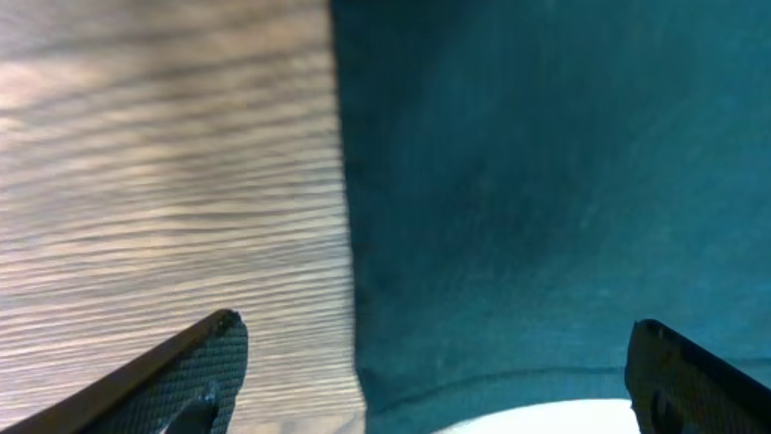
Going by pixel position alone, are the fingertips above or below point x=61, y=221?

In the photo, the fingertips are below point x=61, y=221.

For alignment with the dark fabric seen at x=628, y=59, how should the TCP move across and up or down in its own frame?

The alignment correction needed for the dark fabric seen at x=628, y=59 in the gripper's own frame is 5 centimetres to the right and 4 centimetres up.

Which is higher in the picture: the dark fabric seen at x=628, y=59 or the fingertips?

In the picture, the dark fabric seen at x=628, y=59 appears higher than the fingertips.

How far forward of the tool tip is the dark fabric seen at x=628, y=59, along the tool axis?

Looks like 4 centimetres.

